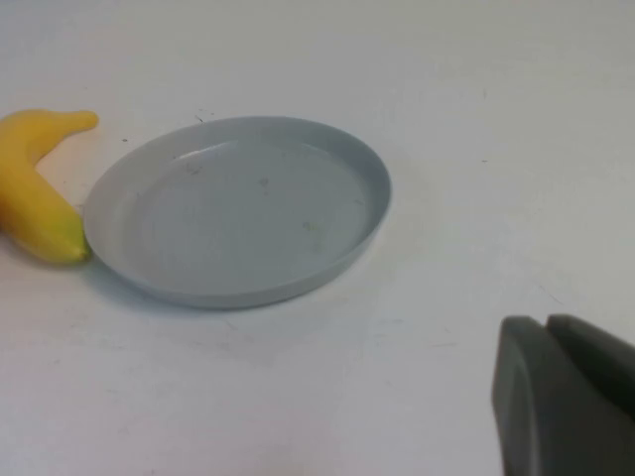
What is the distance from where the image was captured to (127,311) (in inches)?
13.22

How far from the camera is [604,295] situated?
335mm

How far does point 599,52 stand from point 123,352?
0.518m

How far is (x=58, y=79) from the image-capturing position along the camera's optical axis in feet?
1.861

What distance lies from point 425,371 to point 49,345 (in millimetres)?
195

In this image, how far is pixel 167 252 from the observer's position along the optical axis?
368 mm

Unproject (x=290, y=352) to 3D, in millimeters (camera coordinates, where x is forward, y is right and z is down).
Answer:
(309, -13, 52)

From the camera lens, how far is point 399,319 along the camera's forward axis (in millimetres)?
324

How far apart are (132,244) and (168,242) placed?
2.2 cm

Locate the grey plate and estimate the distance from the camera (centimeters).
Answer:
[239,208], 40.0 centimeters

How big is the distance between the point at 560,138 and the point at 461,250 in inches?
6.38

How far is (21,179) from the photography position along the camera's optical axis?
36.9cm

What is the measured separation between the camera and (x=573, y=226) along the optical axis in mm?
381

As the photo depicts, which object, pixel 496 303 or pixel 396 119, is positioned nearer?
pixel 496 303

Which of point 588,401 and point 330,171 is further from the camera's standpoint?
point 330,171

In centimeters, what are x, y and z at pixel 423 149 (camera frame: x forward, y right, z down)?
(45.7, 8.2, -7.7)

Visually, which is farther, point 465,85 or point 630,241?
point 465,85

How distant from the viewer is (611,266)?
0.352 meters
